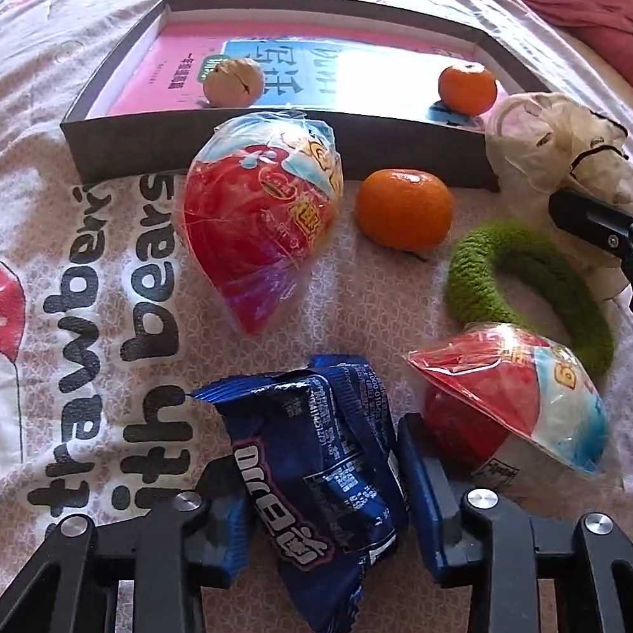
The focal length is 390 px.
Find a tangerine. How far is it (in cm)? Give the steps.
Pixel: (403, 209)
Edge pixels: (356, 199), (452, 219)
Span in pixels = √((452 - 356)² + (219 - 199)²) = 98 px
Real span ≈ 3.8 cm
Distance from the camera = focal length · real span / span in pixels = 390 · 3.8 / 98 = 15.1 cm
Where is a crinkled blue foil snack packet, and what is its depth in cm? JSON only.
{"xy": [312, 435], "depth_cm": 8.5}
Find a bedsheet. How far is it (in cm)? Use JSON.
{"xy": [29, 326], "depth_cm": 11.0}
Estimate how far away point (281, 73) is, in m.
0.215
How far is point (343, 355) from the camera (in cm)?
13.1
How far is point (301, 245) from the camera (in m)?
0.109
